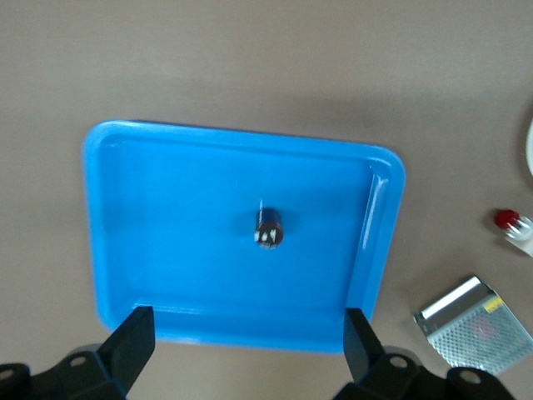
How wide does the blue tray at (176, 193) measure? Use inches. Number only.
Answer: 13
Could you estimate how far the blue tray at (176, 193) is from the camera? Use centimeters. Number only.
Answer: 37
